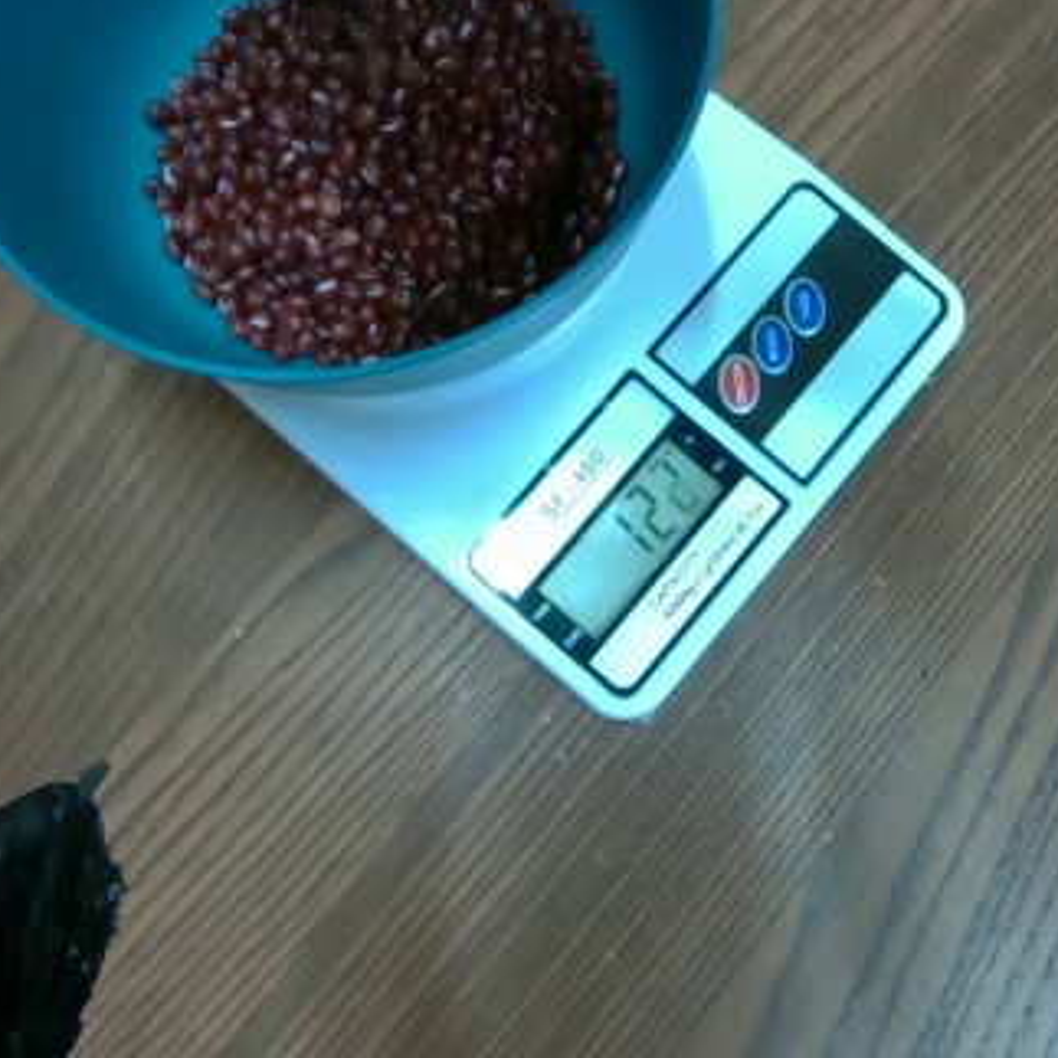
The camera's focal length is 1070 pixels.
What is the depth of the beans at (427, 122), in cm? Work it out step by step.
True size ≈ 12.1 cm
Edge pixels: (187, 272), (587, 24)
Apparent size = √((587 − 187)² + (272 − 24)²) = 471 px
Depth = focal length × true size ÷ apparent size = 1070 × 12.1 ÷ 471 = 27.5 cm
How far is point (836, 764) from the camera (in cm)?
28.2
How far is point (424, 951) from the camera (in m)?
0.273
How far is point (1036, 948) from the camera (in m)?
0.271
